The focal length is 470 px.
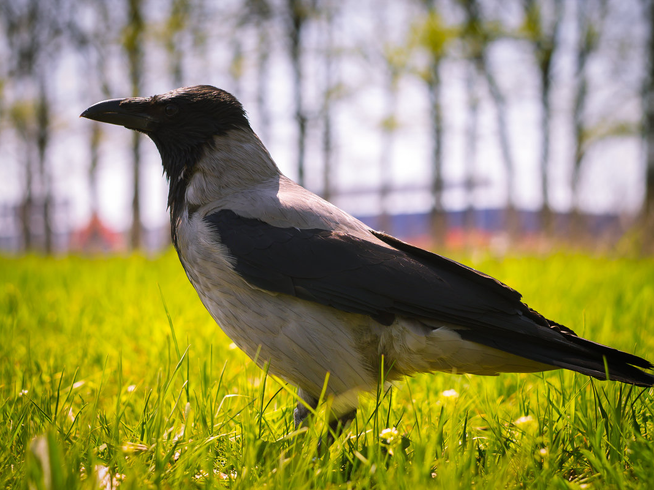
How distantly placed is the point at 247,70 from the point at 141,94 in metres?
3.93

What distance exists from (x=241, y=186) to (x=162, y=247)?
383 inches

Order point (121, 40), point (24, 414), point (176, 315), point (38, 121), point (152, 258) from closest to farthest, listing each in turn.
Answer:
point (24, 414), point (176, 315), point (152, 258), point (121, 40), point (38, 121)

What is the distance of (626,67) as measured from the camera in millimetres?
16752

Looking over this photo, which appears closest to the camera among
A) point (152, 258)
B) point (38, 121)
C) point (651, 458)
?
point (651, 458)

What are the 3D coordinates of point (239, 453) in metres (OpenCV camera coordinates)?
(-0.35, 0.82, 1.87)

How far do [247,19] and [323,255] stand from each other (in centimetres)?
1734

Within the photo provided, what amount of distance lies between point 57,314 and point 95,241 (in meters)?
17.6

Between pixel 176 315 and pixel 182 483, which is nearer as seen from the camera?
pixel 182 483

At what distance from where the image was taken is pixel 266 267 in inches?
84.4

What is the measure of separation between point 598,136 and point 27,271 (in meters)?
18.9

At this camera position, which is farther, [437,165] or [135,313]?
[437,165]

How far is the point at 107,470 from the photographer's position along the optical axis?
155cm

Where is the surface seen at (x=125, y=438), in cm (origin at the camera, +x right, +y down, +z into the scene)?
(-81, 78, 191)

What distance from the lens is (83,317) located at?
408cm

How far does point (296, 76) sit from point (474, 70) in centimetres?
720

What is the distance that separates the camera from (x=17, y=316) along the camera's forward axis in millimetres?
3993

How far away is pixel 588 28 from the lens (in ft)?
59.5

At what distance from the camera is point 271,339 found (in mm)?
2166

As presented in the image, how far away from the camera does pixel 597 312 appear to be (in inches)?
169

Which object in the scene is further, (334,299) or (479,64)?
(479,64)

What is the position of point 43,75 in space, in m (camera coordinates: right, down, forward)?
(-12.06, -7.23, 20.20)

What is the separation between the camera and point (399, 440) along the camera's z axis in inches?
70.0
